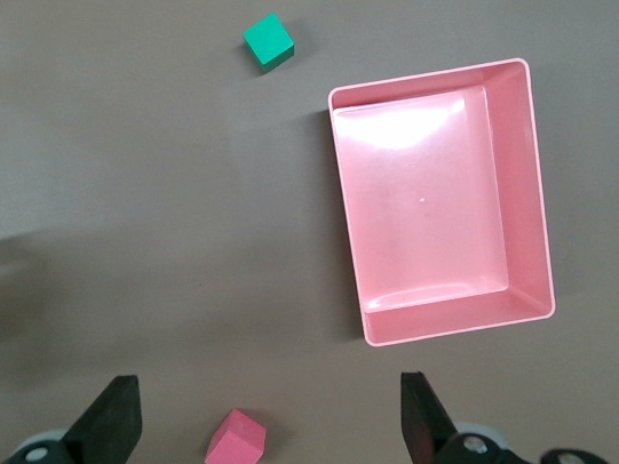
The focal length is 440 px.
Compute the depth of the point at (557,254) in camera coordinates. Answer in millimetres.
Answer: around 651 mm
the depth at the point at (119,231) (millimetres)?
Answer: around 628 mm
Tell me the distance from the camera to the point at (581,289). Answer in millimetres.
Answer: around 660 mm
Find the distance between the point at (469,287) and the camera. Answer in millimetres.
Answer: around 654 mm
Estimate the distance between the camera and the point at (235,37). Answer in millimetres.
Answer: around 594 mm
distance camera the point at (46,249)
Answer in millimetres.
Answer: around 629 mm
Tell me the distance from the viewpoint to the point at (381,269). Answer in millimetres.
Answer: around 646 mm
